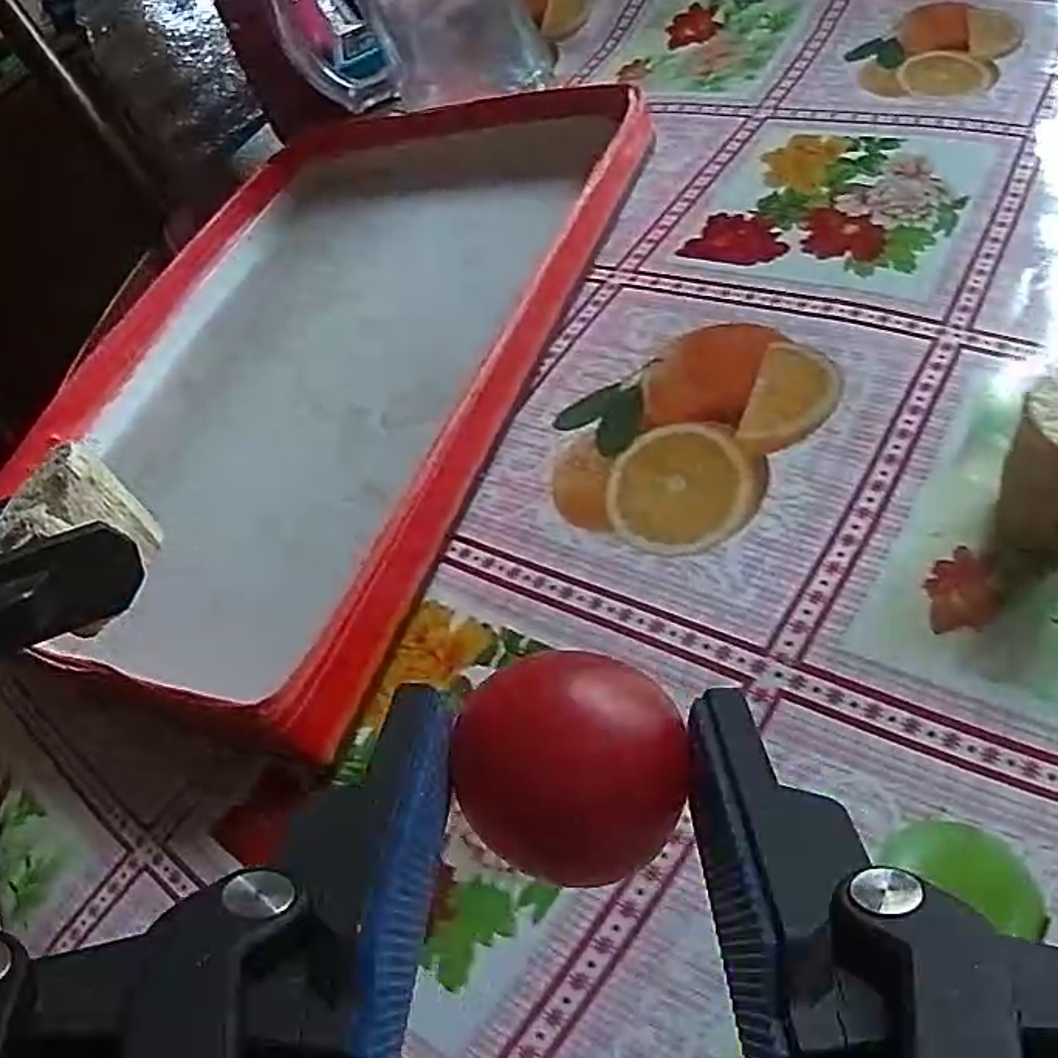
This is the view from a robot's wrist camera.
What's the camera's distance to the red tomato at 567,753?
11.3cm.
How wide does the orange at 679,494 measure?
4.5cm.
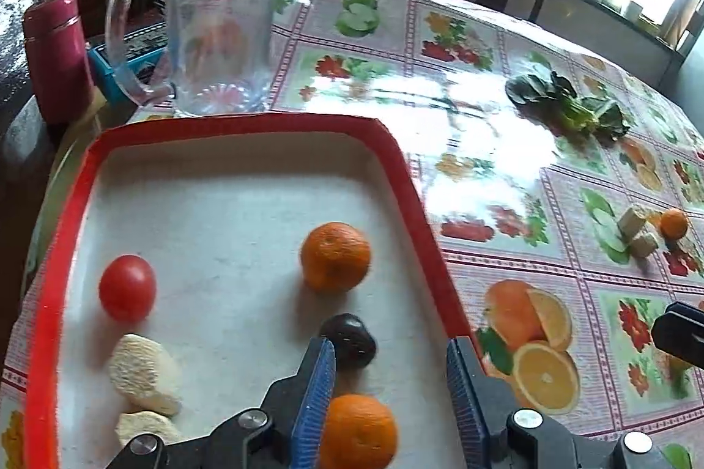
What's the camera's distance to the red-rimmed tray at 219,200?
21.5cm.
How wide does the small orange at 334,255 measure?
3.5cm.
